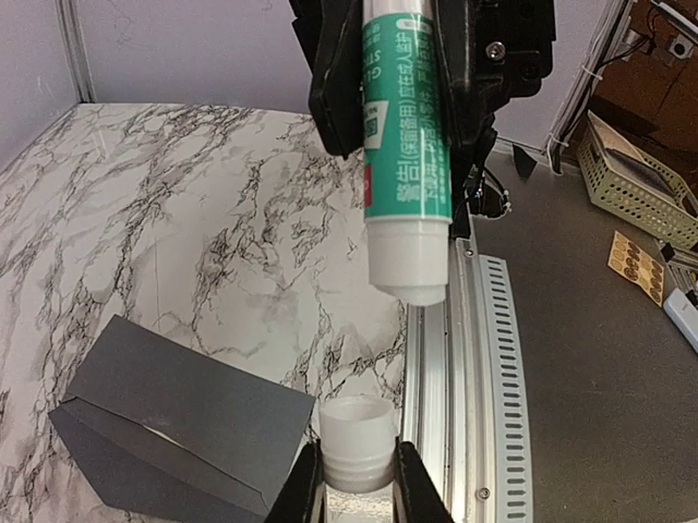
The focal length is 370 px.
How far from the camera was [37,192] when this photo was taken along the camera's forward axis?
1.341 ft

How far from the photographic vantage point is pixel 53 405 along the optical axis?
246mm

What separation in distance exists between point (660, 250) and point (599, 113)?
4.737 ft

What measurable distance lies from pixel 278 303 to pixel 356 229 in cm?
13.5

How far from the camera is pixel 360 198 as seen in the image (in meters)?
0.468

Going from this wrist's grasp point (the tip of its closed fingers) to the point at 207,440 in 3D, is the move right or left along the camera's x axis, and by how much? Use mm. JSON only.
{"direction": "left", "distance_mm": 120}

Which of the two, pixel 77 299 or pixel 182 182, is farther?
pixel 182 182

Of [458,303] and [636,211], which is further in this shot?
[636,211]

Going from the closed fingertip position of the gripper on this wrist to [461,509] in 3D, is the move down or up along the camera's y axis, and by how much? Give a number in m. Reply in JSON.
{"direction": "down", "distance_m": 0.145}

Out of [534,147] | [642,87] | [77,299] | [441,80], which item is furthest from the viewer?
[642,87]

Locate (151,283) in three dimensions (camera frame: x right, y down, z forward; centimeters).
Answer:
(-21.5, 1.6, 34.6)

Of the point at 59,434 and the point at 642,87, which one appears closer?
the point at 59,434

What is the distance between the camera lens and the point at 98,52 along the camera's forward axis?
56.1cm

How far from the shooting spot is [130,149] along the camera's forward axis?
487 mm

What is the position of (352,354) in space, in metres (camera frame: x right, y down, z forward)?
(-0.003, 0.078, 0.331)

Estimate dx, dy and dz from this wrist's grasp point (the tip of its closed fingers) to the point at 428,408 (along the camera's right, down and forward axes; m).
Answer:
(0.063, 0.071, 0.215)

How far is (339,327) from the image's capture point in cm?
34.7

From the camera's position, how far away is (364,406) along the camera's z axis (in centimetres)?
8.5

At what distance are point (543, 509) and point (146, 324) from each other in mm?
412

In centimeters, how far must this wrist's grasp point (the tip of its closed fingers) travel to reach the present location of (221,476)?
21.4

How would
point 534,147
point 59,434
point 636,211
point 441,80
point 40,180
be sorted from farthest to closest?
point 534,147
point 636,211
point 40,180
point 59,434
point 441,80

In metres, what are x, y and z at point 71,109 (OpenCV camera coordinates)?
(-0.602, -0.338, 0.569)

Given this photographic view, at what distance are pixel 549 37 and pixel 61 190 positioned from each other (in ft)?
1.953

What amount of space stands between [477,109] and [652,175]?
2.559ft

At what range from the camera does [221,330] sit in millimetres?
327

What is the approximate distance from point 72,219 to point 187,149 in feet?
0.659

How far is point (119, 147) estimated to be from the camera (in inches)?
19.32
